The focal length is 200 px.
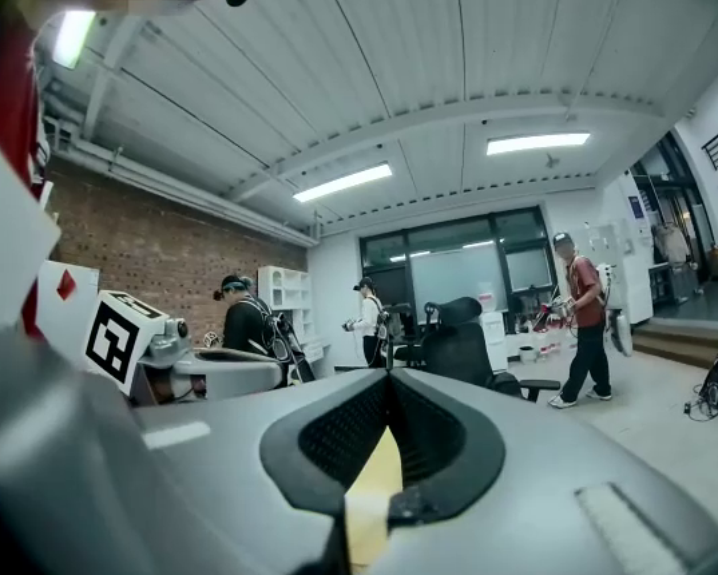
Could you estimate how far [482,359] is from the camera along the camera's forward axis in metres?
1.001

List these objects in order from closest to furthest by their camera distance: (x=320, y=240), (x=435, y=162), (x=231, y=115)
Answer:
1. (x=231, y=115)
2. (x=435, y=162)
3. (x=320, y=240)

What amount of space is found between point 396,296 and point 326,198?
2.128 m

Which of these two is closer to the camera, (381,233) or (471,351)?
(471,351)

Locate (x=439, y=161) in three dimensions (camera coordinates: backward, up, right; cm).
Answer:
(-212.6, 160.9, 98.6)

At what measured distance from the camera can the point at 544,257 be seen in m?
2.573

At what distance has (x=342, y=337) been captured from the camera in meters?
3.824

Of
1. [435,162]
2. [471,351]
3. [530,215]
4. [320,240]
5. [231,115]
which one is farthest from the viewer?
[320,240]

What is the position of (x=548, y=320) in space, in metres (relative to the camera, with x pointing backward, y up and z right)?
(-2.392, -0.607, 3.015)

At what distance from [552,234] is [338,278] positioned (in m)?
3.941

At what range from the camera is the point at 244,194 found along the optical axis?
7.674ft

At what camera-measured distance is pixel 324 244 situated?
4141 mm

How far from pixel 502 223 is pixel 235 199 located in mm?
4302

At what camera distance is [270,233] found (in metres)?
3.249

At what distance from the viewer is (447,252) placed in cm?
338.4

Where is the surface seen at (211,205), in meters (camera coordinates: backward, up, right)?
(-2.077, 0.935, -1.797)

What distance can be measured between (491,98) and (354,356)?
13.599ft

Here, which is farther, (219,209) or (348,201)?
(348,201)

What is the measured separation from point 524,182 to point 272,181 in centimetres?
382.5

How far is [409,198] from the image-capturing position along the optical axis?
3131mm

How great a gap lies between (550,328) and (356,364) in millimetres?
3342

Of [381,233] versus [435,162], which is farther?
[381,233]

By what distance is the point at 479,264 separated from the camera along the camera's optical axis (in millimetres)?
3125
